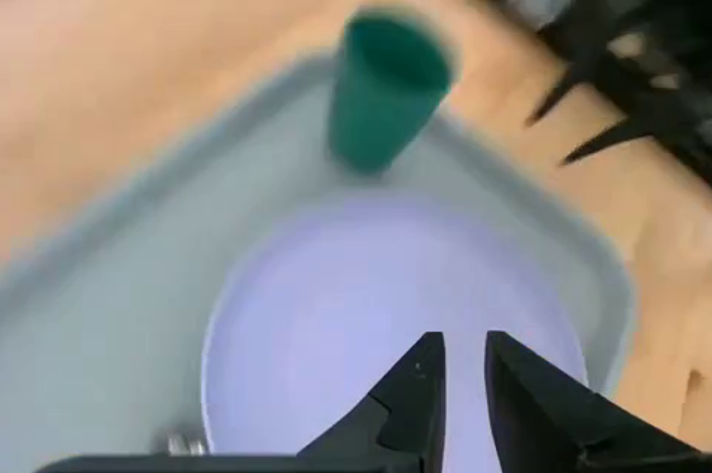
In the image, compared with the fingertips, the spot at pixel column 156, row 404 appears lower.
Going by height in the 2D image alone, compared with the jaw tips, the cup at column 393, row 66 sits higher.
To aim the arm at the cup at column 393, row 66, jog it 0.029 metres left and 0.076 metres up.
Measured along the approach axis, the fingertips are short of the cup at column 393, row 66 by 0.274 metres.
